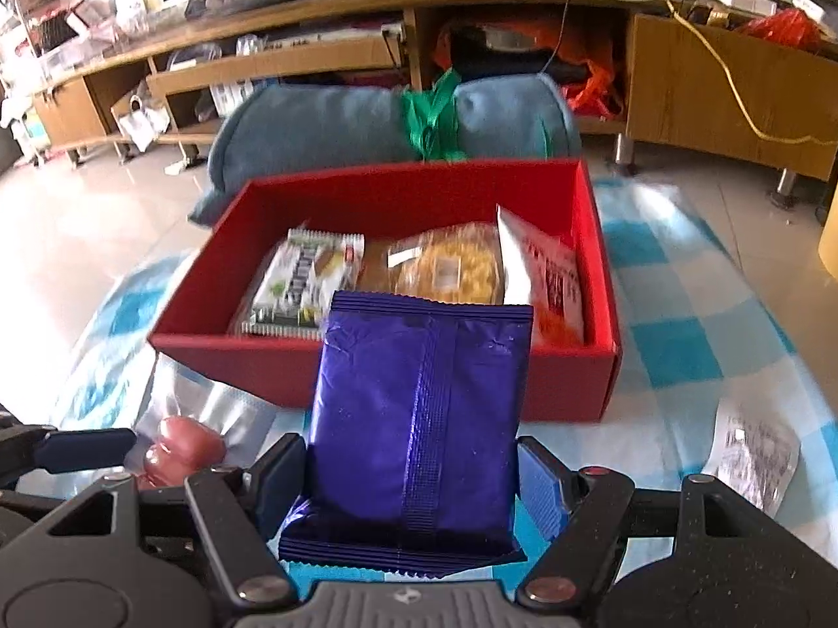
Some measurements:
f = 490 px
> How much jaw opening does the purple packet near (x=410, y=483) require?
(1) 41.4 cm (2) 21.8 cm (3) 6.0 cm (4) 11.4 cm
3
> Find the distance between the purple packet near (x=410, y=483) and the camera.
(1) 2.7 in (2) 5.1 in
2
